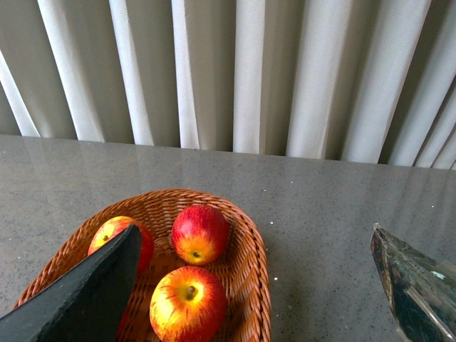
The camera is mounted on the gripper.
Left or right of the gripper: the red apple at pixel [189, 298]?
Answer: From the hand's current position, the red apple at pixel [189, 298] is to the left.
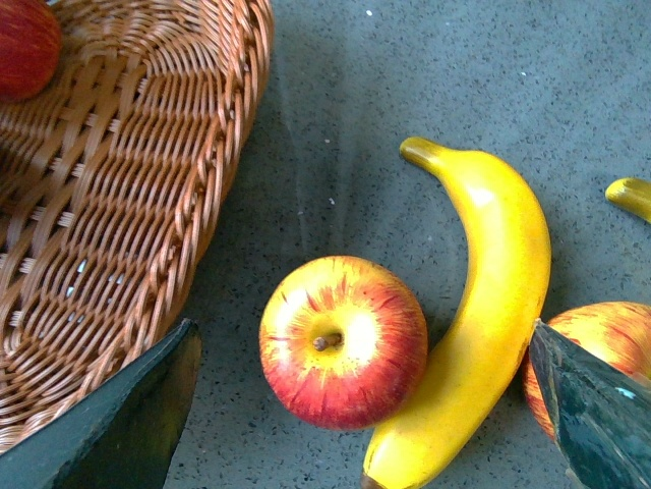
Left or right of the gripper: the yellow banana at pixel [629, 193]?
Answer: From the hand's current position, the yellow banana at pixel [629, 193] is to the right.
